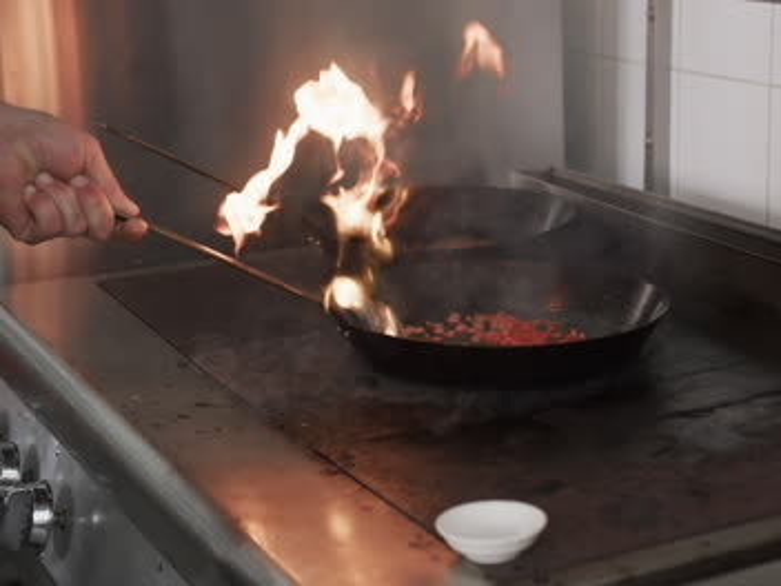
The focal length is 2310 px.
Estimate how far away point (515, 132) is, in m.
2.505
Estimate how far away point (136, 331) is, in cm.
207.4
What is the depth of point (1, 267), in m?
2.244
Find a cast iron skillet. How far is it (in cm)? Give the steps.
Position in the image: (518, 296)
Endpoints: (340, 322), (664, 314)
Size in the image = sqrt((664 - 340)**2 + (322 - 314)**2) = 324 px
Physical size ~ 29.3 cm
Depth = focal length * physical size / size in the image = 2310 * 29.3 / 324 = 208.9 cm
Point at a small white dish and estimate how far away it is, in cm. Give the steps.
Position in the image: (491, 529)
Endpoints: (438, 531), (546, 524)
Size in the image = sqrt((546 - 438)**2 + (531 - 524)**2) = 108 px
Physical size ~ 7.5 cm
Depth = focal length * physical size / size in the image = 2310 * 7.5 / 108 = 160.4 cm
